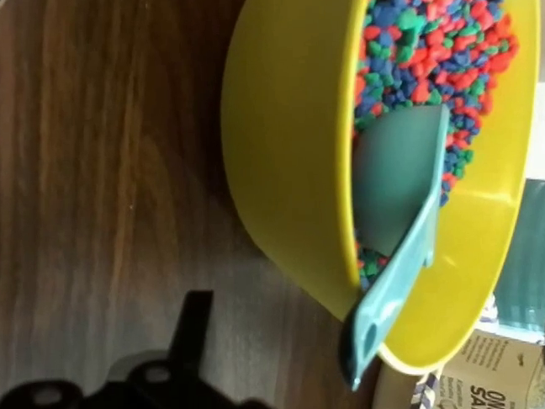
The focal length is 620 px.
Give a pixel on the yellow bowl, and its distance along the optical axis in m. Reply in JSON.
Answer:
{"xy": [287, 118], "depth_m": 0.173}

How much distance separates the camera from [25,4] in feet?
0.49

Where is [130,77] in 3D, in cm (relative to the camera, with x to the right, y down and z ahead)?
(-4.1, -3.6, 17.9)

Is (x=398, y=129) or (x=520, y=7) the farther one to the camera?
(x=520, y=7)

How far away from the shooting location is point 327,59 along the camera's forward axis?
0.16m

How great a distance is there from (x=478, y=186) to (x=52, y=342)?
0.22m

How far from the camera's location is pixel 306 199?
172mm

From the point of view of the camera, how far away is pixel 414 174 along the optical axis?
21.6 cm

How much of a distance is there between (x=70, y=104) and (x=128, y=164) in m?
0.03

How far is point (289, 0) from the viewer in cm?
17.9

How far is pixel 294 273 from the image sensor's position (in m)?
0.21

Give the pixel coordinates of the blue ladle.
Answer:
(404, 233)

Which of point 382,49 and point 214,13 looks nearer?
point 214,13

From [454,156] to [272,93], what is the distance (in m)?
0.13

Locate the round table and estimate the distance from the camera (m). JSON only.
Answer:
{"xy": [87, 204], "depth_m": 0.172}

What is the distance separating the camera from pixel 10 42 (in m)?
0.15

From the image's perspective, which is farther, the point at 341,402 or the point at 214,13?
the point at 341,402

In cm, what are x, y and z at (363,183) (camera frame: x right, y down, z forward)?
(3.4, -0.8, 23.0)

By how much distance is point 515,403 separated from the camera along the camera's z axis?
0.33 metres

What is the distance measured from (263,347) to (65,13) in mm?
153
